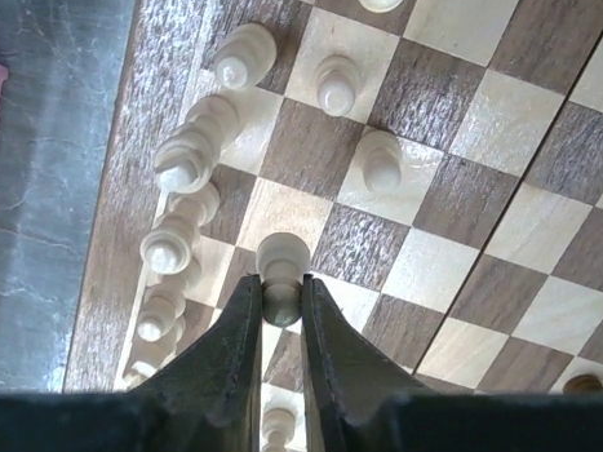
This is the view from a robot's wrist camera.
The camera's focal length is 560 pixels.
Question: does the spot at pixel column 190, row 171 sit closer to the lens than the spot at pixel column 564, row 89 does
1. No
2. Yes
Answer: 2.

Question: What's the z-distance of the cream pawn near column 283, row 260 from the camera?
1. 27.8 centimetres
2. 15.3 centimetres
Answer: 2.

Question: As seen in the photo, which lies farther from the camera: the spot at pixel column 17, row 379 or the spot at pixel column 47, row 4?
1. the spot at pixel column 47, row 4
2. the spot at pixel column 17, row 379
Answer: 2.

